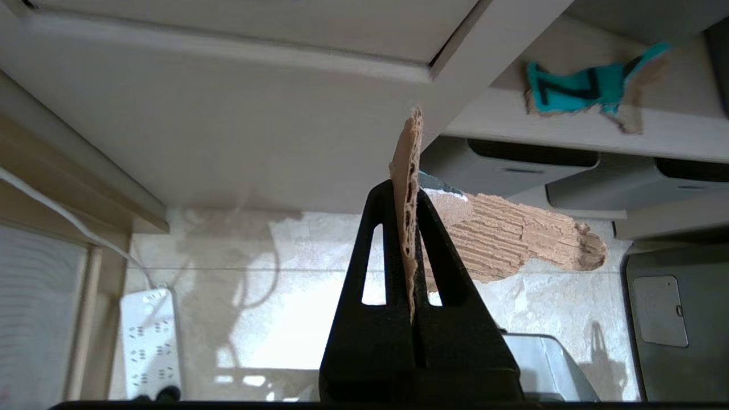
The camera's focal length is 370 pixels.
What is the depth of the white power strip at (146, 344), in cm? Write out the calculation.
True span ≈ 9.9 cm
Endpoints: (123, 346), (176, 342)
Span in the image = sqrt((176 - 123)^2 + (346 - 342)^2) = 53 px
Distance = focal length * true span / span in the image = 370 * 9.9 / 53 = 69.1 cm
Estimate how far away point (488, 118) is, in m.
0.483
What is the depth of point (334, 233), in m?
0.855
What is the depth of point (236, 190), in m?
0.662
